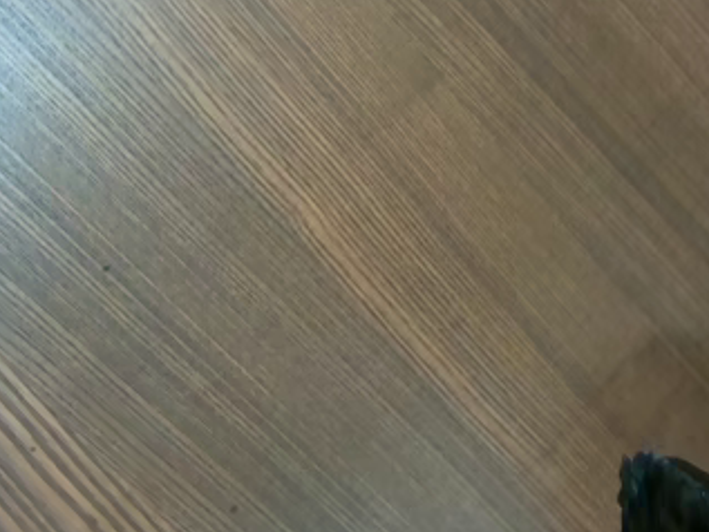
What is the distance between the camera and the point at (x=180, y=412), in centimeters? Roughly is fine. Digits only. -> 29
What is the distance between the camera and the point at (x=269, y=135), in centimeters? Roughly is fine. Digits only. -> 31
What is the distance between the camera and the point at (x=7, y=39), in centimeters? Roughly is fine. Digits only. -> 27
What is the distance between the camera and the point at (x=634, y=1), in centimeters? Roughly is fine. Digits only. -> 37
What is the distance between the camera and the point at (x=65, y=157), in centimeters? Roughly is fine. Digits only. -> 28
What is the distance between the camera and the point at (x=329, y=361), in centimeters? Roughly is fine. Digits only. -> 31
